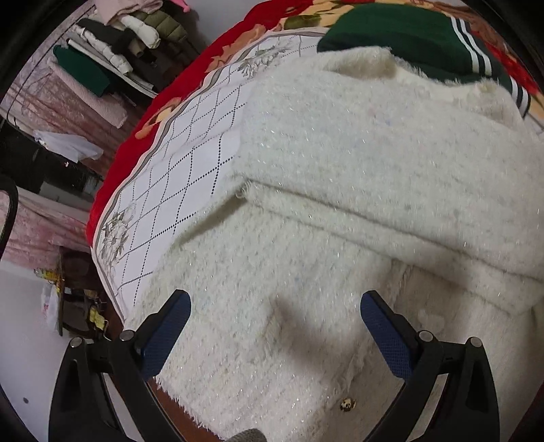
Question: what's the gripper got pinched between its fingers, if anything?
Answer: nothing, it looks empty

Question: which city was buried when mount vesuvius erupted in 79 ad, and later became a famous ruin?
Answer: pompeii was buried by the eruption and its ruins are now famous.

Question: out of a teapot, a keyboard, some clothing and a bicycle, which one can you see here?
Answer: clothing

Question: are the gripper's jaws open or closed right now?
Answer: open

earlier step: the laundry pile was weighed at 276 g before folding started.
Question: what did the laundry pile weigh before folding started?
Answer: 276 g

Question: Going by depth from the camera, is the red floral blanket at (190,91) the nearer one relative to the white quilted diamond-pattern cover at (177,170)? Format: JSON
Answer: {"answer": false}

Question: how far apart the white quilted diamond-pattern cover at (177,170) and the red floral blanket at (190,91)
I need it in cm. Format: JSON
Answer: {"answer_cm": 28.1}

